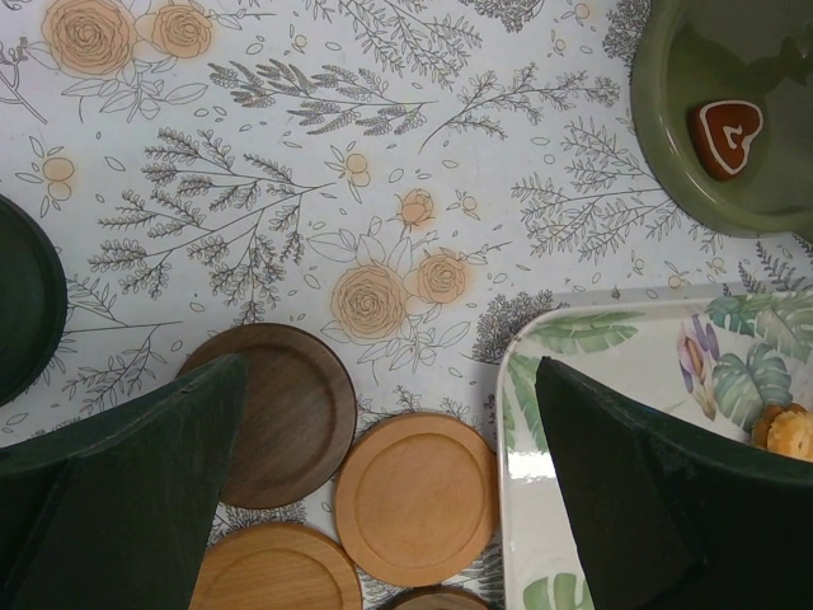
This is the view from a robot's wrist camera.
[request] quick one: does the leafy tray at x=597, y=337 move right or left to get to the brown coasters at x=413, y=496?
[reply] Left.
[request] Do the jaws appear to the left of the heart biscuit at x=727, y=131? (Y/N)
[reply] Y.
[request] To head to the heart biscuit at x=727, y=131, should the leafy tray at x=597, y=337 move down or up in the image?
[reply] Up.
